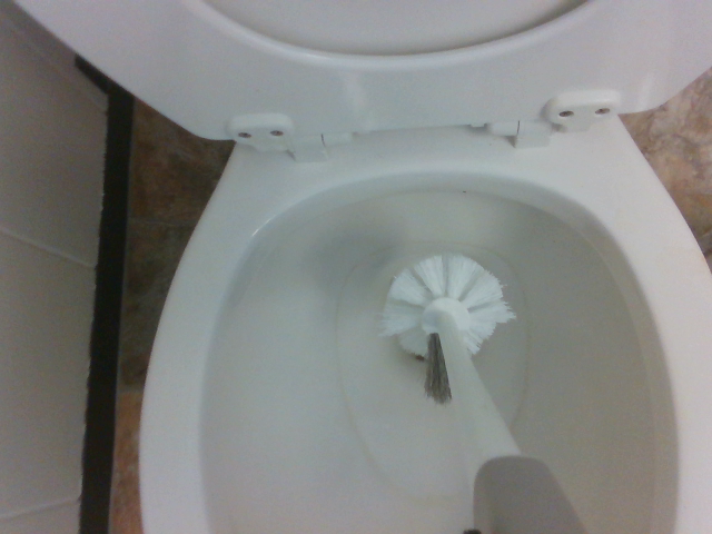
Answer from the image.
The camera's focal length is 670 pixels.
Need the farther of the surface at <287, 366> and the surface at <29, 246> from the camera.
The surface at <29, 246>
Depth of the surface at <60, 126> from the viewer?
73.7 centimeters
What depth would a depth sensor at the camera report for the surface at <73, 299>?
75.4 centimeters
